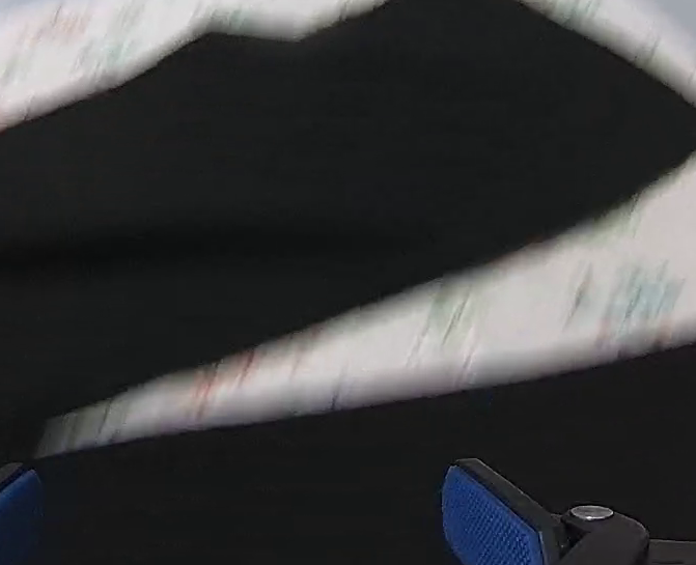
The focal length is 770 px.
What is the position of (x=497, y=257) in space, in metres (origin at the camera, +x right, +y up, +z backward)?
(0.058, 0.010, -0.295)

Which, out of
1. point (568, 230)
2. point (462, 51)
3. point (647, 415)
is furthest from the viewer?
point (462, 51)

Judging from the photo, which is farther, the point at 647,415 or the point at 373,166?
the point at 373,166

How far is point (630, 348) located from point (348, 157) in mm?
147

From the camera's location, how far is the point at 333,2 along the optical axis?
17.41 inches

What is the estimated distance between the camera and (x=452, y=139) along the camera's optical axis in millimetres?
338

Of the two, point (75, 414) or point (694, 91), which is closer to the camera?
point (75, 414)

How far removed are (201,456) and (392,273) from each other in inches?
3.91

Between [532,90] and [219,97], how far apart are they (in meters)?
0.15

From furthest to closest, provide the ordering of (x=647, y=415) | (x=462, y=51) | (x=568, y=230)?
(x=462, y=51) > (x=568, y=230) > (x=647, y=415)

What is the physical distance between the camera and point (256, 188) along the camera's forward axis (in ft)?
1.07

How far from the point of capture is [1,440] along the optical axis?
25.1cm

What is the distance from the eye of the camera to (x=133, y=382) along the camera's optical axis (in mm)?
271

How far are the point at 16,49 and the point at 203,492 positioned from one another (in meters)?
0.36

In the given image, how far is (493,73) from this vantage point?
366 millimetres

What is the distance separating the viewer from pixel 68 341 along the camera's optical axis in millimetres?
281

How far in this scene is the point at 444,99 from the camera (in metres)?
0.36

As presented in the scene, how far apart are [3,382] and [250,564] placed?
0.403 ft

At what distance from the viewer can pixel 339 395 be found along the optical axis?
0.851 feet

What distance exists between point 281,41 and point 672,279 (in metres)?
0.23

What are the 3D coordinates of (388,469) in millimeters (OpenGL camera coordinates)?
(13, -58, -237)

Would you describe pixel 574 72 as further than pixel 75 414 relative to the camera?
Yes

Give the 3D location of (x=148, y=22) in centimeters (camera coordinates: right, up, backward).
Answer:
(-12.3, 16.6, -45.8)
